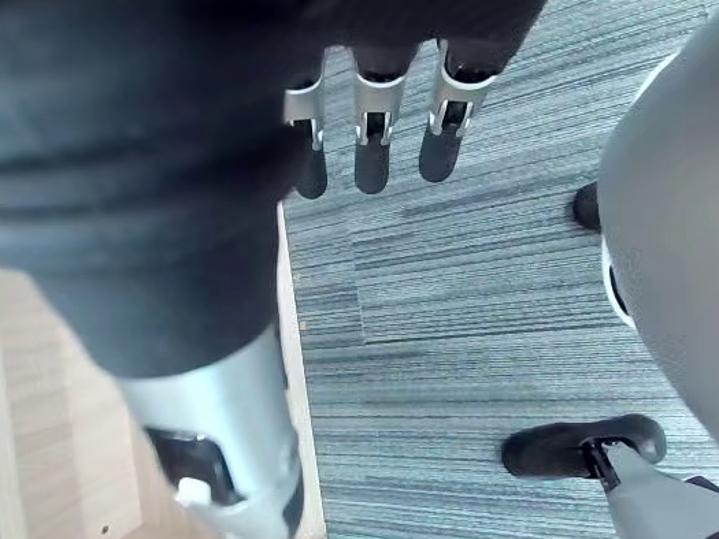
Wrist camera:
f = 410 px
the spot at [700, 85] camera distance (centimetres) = 12
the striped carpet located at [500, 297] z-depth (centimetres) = 59
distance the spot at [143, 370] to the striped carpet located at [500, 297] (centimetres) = 58
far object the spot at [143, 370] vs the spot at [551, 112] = spot at [551, 112]
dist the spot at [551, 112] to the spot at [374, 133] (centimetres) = 48
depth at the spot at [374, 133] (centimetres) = 18
